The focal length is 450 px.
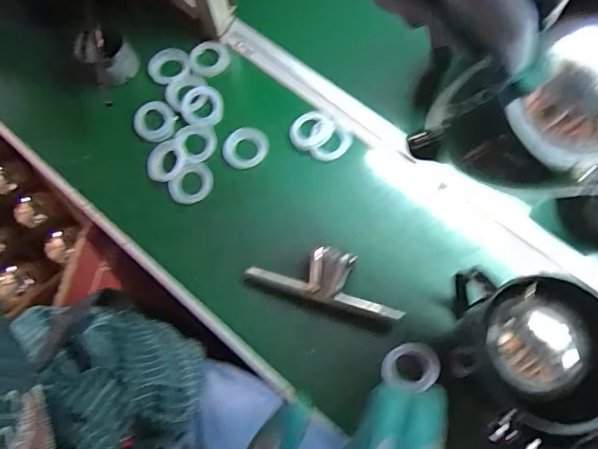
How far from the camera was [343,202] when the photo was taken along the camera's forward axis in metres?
0.649

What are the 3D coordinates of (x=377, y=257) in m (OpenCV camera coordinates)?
(0.110, 0.047, 0.628)

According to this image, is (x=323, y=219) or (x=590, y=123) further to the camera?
(x=323, y=219)

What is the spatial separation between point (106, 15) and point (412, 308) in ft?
2.151

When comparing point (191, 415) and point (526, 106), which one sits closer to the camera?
point (526, 106)

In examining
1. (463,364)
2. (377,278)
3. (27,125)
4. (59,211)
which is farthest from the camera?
(59,211)

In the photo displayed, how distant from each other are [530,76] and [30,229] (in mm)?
940

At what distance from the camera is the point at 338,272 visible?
1.813 feet

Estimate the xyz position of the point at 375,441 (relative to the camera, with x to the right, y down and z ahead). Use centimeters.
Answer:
(3.9, 11.1, 23.0)

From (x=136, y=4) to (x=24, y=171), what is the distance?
1.493 feet

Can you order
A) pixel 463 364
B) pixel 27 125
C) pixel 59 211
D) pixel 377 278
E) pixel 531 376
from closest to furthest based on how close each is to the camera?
pixel 531 376
pixel 463 364
pixel 377 278
pixel 27 125
pixel 59 211

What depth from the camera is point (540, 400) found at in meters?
0.418

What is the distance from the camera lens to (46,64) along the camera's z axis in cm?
70.6

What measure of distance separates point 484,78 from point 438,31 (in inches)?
2.70

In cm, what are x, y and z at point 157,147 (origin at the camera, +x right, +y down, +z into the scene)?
(-20.2, -11.0, 64.3)

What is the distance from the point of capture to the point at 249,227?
0.661 metres

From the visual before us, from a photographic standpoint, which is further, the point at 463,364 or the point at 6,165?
the point at 6,165

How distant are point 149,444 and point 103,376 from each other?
9.0 centimetres

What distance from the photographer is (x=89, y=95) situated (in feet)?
2.294

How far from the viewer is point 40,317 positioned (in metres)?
0.518

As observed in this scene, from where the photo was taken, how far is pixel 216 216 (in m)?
0.667

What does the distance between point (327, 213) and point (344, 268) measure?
0.124 meters

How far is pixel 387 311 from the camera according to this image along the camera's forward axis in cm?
55.5
